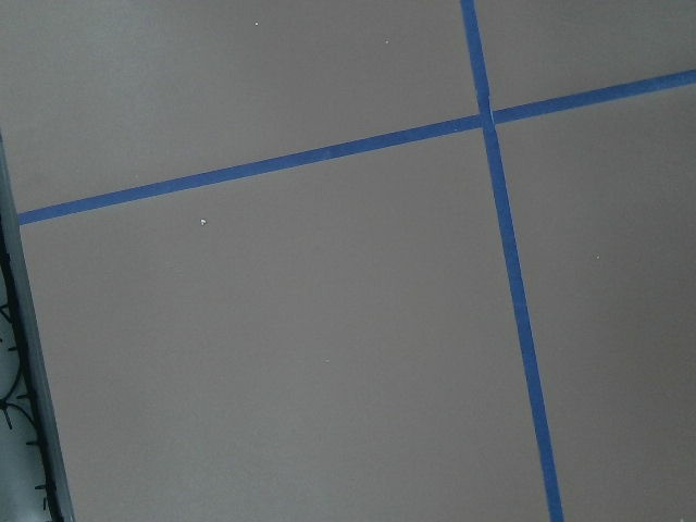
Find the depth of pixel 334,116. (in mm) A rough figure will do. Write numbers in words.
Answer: three hundred eighty-one millimetres
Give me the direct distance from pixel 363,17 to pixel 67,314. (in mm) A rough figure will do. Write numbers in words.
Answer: three hundred thirty-four millimetres
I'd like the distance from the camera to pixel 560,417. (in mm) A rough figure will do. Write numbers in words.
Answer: three hundred sixty-six millimetres
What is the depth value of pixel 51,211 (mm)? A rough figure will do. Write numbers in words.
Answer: four hundred seventeen millimetres
